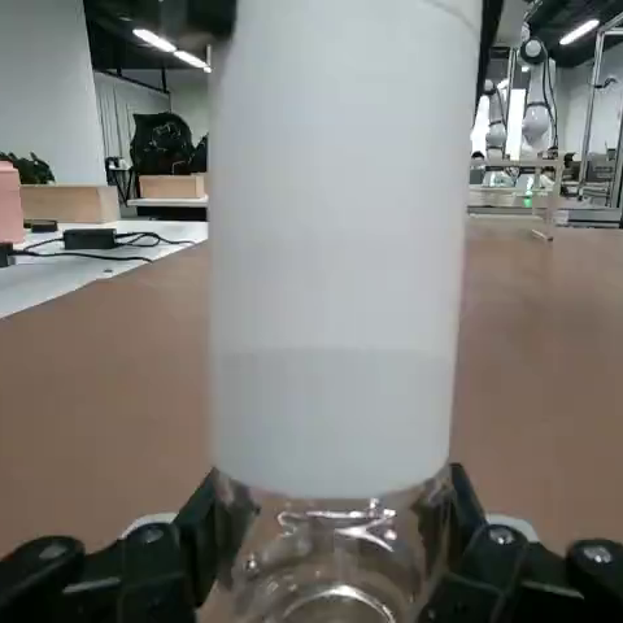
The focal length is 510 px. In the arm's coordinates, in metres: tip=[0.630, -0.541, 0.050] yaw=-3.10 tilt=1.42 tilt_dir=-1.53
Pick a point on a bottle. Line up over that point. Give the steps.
Bottle: pixel (335, 275)
Spot straight below the gripper: (343, 612)
Gap right in the image ≈ 0.004 m
Gap up in the image ≈ -0.051 m (as if seen from straight overhead; perspective puts the point's pixel above the landing spot)
Image right, in the arm's axes = (cos(yaw), sin(yaw)) = (cos(-3.10), sin(-3.10)) = (-0.999, -0.042)
Image up, in the arm's axes = (-sin(yaw), cos(yaw)) = (0.042, -0.999)
Move = gap right × image right + gap up × image up = 0.004 × (-0.999, -0.042) + (-0.051) × (0.042, -0.999) = (-0.006, 0.051) m
New position = tip + move = (0.630, -0.541) + (-0.006, 0.051) = (0.624, -0.490) m
Length of the move = √((-0.006)² + 0.051²) = 0.051 m
Lined up to begin with (within 0.02 m)? 0.051 ≥ 0.02, so no
